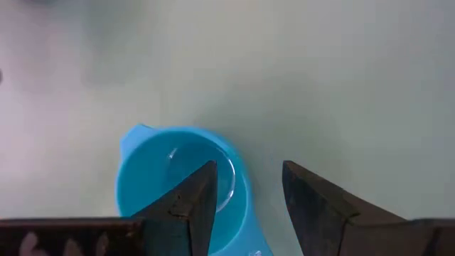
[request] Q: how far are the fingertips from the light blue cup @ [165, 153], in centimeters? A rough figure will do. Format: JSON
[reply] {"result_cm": 7}
